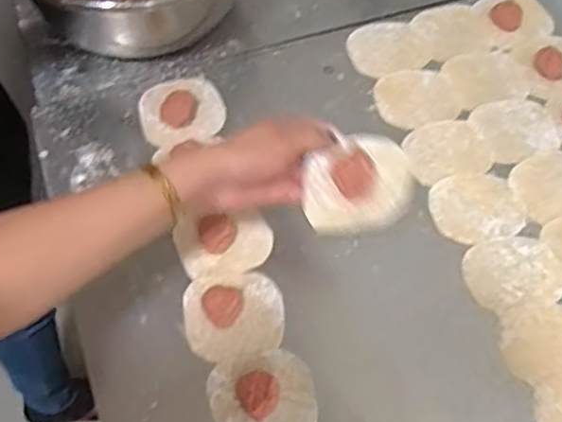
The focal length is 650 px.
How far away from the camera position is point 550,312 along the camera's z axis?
59.1 cm

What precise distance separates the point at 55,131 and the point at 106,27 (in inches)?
4.83

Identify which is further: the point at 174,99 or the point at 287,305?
the point at 174,99

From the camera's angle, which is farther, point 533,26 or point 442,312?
point 533,26

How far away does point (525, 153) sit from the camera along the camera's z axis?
0.667 meters

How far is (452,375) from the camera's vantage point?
56.1 centimetres

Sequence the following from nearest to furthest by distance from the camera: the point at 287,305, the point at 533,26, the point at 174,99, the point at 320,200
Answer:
the point at 320,200
the point at 287,305
the point at 174,99
the point at 533,26

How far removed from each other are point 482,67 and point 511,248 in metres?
0.212

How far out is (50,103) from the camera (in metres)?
0.659

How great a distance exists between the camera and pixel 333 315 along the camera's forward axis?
0.574 meters

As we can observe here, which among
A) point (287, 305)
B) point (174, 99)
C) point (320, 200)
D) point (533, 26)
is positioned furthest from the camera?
point (533, 26)

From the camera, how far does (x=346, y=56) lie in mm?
711

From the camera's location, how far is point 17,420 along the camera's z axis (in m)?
1.217

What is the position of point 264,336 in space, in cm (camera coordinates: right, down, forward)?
(-1.5, 10.6, 55.8)

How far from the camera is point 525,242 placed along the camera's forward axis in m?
0.622

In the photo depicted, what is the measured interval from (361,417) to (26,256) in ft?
0.987

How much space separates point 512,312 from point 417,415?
0.127 metres

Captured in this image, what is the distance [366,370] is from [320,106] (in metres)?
0.272

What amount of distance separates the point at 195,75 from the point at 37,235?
1.078 feet

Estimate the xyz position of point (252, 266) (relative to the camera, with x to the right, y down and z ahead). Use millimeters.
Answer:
(-27, 50, 592)

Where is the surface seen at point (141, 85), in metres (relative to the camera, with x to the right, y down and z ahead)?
(-0.147, -0.132, 0.671)

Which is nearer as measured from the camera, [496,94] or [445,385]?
[445,385]

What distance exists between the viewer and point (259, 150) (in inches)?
19.37
